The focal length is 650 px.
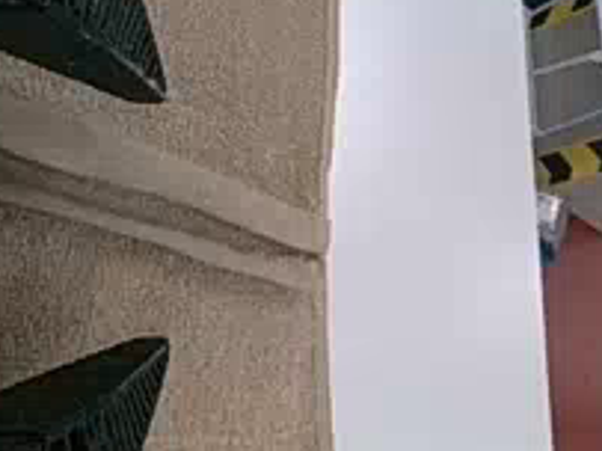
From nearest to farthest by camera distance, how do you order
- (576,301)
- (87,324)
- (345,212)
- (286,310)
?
(87,324) < (286,310) < (345,212) < (576,301)

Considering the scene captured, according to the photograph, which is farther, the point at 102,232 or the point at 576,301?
the point at 576,301

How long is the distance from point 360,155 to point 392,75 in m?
0.069

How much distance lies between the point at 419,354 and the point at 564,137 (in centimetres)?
206.8

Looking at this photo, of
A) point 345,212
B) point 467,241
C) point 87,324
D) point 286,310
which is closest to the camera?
point 87,324

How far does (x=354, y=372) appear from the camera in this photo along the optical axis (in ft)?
0.987

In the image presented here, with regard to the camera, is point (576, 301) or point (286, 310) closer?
point (286, 310)

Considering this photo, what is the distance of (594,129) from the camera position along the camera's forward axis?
2.091 m

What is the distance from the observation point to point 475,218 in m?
0.403

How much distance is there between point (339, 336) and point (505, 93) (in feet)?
0.871

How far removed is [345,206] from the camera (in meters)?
0.321

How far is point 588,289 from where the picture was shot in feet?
8.393

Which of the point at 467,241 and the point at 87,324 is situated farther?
the point at 467,241

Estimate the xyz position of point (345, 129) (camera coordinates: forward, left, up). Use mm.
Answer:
(334, -24, 50)

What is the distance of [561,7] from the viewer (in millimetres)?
2338

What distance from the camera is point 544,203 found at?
6.752 feet

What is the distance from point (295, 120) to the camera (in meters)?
0.289

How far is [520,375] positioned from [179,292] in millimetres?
253

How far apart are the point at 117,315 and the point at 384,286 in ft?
0.477

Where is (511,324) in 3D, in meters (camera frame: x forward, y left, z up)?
(0.404, -0.137, -0.065)

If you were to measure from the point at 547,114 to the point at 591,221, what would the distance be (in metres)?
0.629

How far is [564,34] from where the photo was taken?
230.4 cm

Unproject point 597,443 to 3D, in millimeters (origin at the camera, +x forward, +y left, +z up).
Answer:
(2324, -1133, -838)
